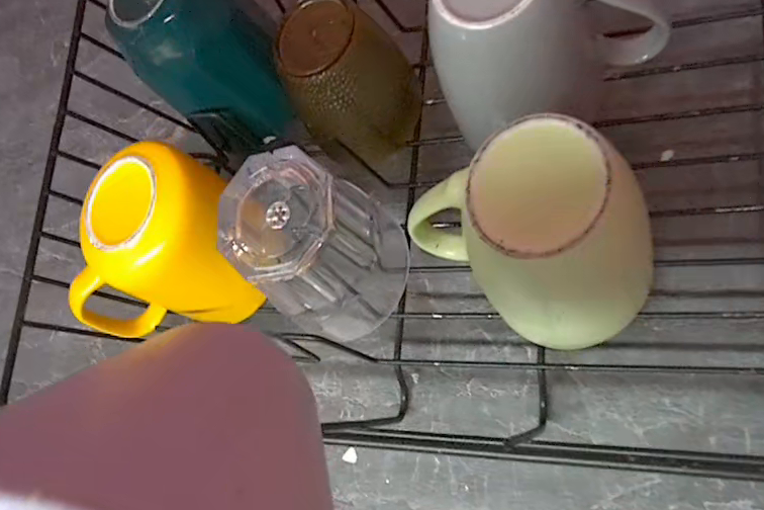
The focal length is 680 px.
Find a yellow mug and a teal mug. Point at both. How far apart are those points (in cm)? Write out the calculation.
Yellow mug: at (151, 203), depth: about 35.3 cm
Teal mug: at (191, 30), depth: about 37.7 cm
Difference across the image: about 9.4 cm
Depth difference = 37.7 - 35.3 = 2.4 cm
Straight-line distance = sqrt(difference across the image^2 + depth difference^2) = sqrt(9.4^2 + 2.4^2) = 9.7 cm
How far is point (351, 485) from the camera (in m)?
0.408
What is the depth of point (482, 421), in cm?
38.5
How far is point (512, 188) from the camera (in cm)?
27.1
